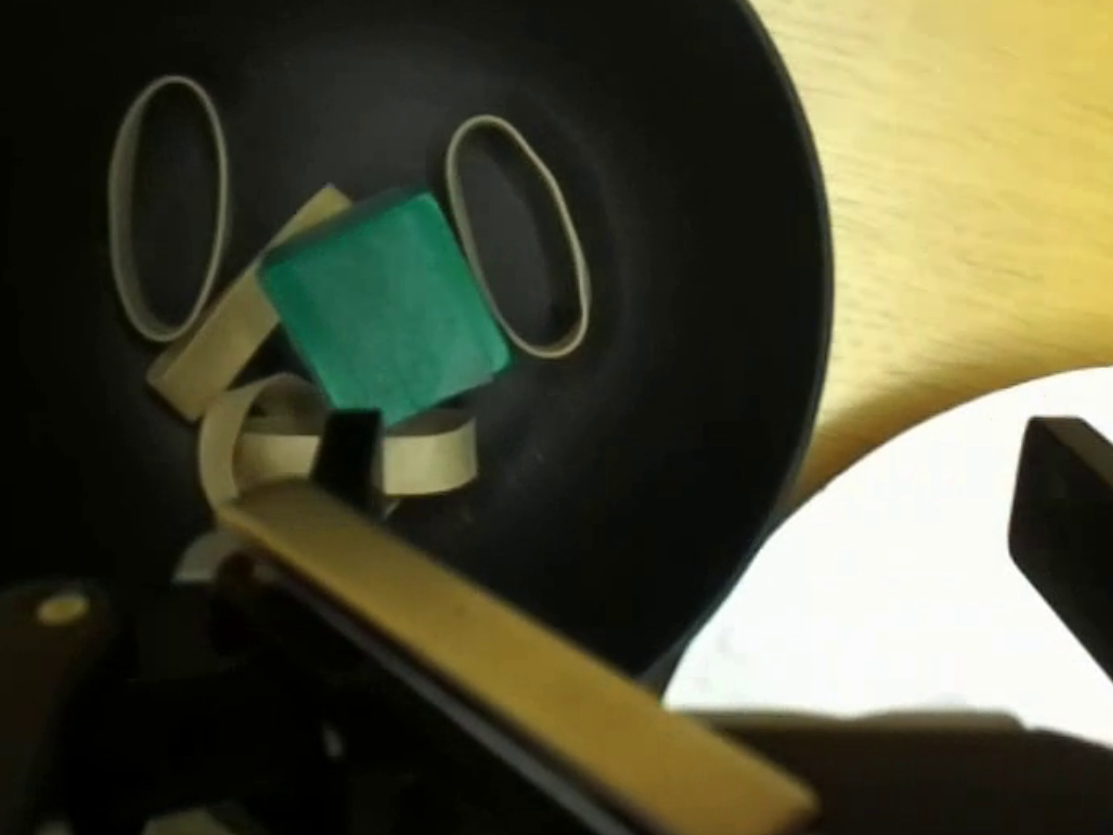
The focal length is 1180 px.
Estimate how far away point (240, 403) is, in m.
0.24
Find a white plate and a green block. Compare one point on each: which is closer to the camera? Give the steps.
White plate: pixel (881, 614), depth ≈ 26.4 cm
Green block: pixel (372, 292), depth ≈ 23.0 cm
Comparison: 23.0 < 26.4
Closer: green block
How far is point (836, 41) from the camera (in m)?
0.26
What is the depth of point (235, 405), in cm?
24.3
